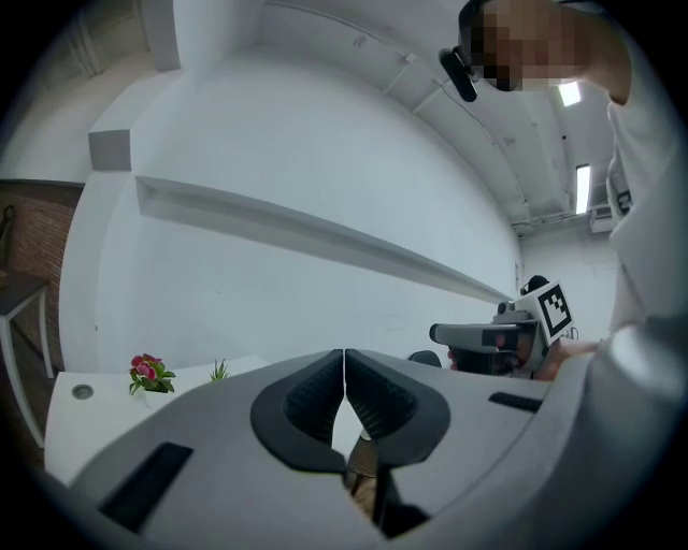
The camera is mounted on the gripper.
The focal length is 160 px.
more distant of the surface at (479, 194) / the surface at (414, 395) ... The surface at (479, 194).
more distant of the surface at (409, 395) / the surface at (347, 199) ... The surface at (347, 199).
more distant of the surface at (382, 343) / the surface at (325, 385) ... The surface at (382, 343).
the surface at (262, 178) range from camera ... 0.618 m.
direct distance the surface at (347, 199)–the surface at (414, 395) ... 0.848 m.
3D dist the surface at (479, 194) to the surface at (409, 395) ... 2.664 m.
